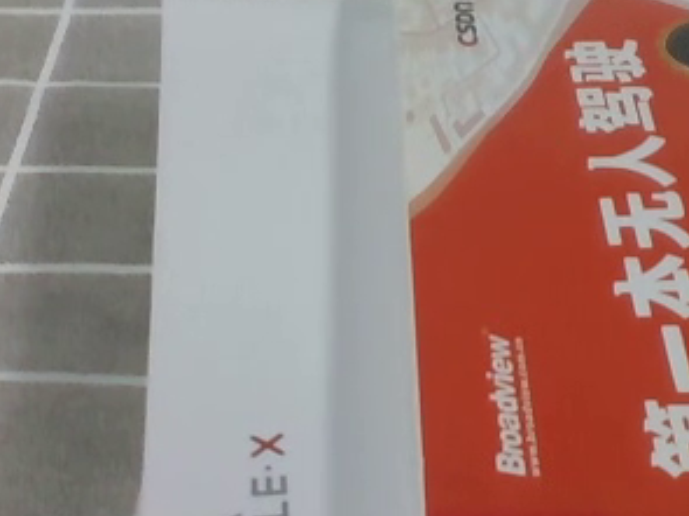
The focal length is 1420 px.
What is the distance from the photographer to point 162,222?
29.9 cm

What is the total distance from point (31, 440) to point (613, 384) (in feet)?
0.401

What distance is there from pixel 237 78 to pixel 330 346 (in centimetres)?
9.1

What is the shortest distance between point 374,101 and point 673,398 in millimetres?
119

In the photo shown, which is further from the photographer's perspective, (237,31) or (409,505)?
(237,31)

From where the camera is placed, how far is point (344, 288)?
0.925 feet

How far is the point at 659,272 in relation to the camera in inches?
10.14

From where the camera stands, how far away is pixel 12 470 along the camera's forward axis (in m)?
0.286

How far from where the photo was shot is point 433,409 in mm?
233

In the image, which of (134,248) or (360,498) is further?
(134,248)

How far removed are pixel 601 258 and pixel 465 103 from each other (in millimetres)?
56

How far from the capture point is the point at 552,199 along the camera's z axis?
0.897 ft

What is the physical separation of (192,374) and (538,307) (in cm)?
6.6

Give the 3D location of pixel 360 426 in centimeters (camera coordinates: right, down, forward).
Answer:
(0.3, 3.0, 25.5)

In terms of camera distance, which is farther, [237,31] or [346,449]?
[237,31]

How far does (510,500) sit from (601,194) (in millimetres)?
79

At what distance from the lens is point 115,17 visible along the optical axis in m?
0.416

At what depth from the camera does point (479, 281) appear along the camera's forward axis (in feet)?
0.843

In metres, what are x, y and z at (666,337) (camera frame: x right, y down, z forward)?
(0.056, 0.014, 0.245)

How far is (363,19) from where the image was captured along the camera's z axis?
0.355 m

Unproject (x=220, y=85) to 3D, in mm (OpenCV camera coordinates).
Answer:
(-29, -40, 335)
